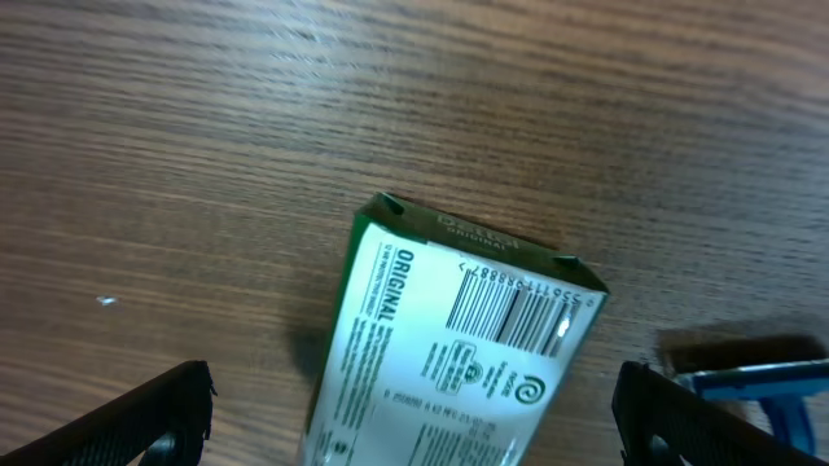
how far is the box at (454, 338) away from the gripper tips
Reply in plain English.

The fingertips are 0.015 m from the box at (454, 338).

